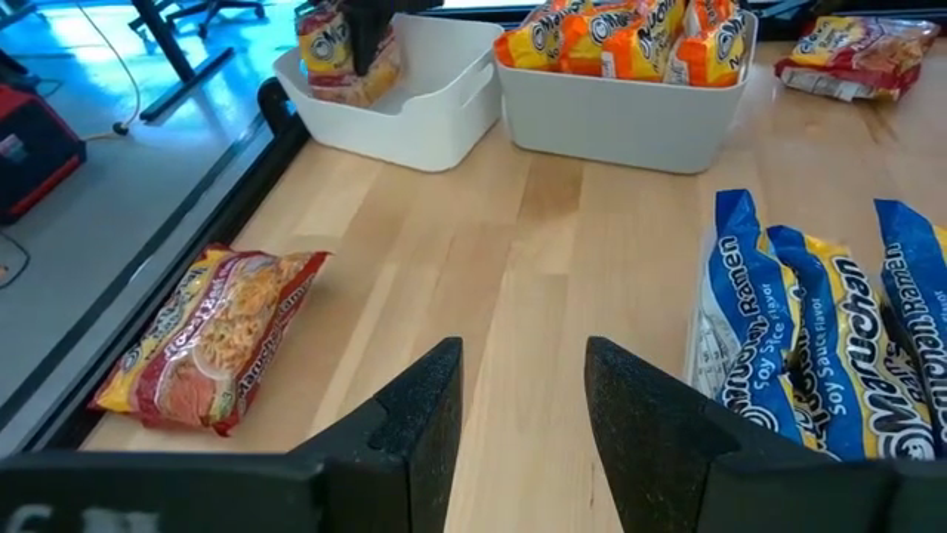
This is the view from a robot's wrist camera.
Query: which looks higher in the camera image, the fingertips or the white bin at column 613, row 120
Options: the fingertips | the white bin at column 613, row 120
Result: the white bin at column 613, row 120
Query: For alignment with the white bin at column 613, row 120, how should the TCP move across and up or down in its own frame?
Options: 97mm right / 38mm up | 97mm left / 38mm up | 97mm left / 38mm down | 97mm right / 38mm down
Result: 97mm right / 38mm up
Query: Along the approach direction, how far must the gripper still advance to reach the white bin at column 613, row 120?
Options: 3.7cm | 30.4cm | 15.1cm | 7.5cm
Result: 30.4cm
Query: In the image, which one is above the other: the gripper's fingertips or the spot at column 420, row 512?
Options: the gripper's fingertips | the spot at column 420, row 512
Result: the gripper's fingertips
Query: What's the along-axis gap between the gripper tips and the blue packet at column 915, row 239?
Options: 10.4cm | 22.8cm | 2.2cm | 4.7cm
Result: 10.4cm
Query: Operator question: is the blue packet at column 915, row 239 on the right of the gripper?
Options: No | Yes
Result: Yes
